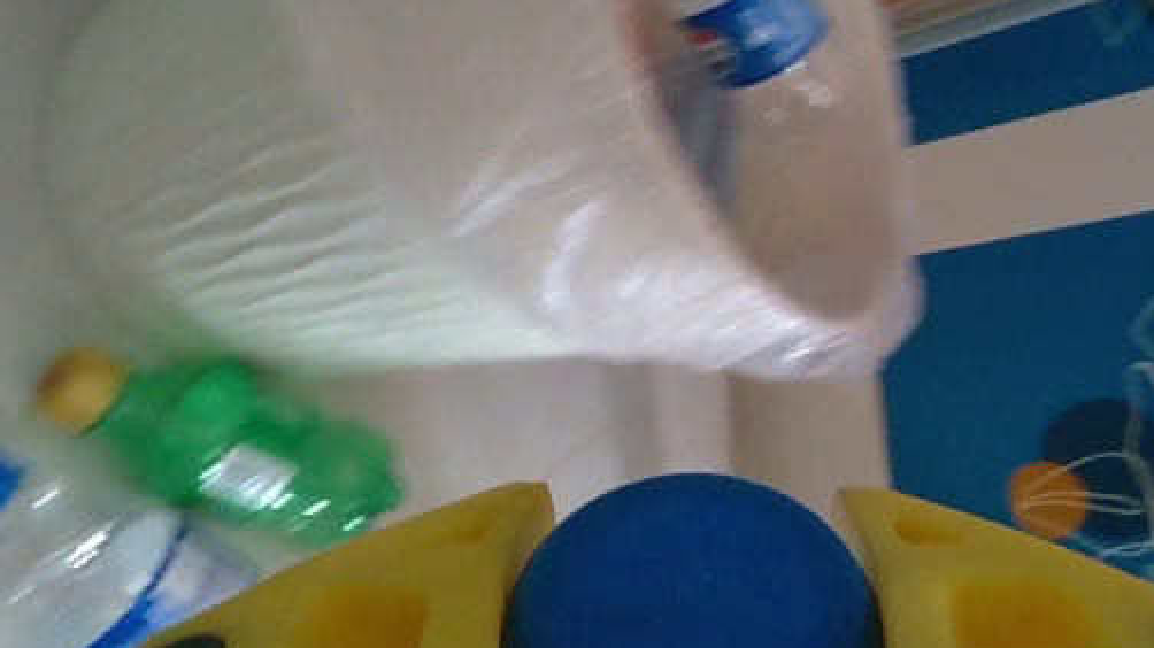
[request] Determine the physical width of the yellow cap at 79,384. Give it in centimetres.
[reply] 2.7 cm
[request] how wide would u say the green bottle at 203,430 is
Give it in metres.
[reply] 0.058 m
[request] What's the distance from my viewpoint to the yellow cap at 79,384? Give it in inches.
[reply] 13.2 in
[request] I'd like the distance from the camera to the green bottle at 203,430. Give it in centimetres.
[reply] 35.6 cm
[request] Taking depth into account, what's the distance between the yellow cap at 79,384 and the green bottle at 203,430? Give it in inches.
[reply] 1.9 in
